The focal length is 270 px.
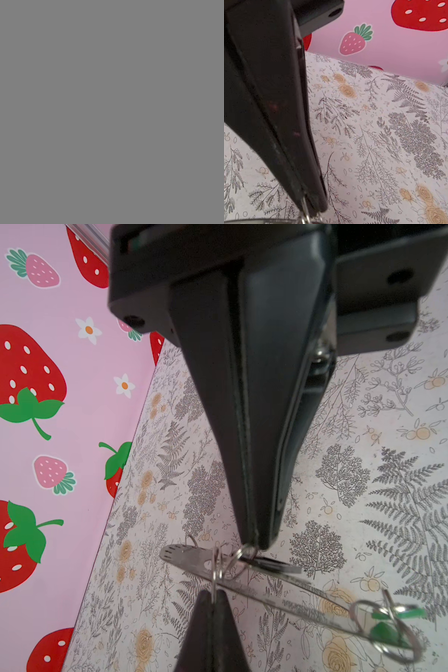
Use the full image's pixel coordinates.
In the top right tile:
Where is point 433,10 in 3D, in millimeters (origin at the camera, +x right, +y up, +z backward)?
(223, 229, -717)

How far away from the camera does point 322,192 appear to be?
0.11 metres

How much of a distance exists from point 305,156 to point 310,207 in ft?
0.07

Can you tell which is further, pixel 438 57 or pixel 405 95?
pixel 438 57

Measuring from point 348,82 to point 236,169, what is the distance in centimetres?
34.6

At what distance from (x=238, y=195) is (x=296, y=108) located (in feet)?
0.96

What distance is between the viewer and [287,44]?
0.09 m

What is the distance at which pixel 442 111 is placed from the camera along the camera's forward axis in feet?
2.31

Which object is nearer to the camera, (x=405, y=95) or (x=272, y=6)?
(x=272, y=6)

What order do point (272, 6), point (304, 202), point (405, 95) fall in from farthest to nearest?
point (405, 95) > point (304, 202) > point (272, 6)

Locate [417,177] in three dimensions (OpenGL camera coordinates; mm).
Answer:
(136, -107, -514)

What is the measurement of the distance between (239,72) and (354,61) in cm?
70.0

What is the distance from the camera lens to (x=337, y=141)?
490mm

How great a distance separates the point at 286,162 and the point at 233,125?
0.02 meters

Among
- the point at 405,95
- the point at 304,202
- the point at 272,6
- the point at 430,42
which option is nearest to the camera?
the point at 272,6

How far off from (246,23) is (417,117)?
597 mm

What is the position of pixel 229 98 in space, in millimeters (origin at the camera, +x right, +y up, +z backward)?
(-38, 5, -89)

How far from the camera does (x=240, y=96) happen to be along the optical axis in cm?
9.0

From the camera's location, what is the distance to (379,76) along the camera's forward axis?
70.5 centimetres

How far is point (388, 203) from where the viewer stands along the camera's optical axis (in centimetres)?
44.4

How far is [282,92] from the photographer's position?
0.302ft

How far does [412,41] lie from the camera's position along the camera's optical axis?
766mm

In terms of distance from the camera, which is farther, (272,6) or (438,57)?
(438,57)
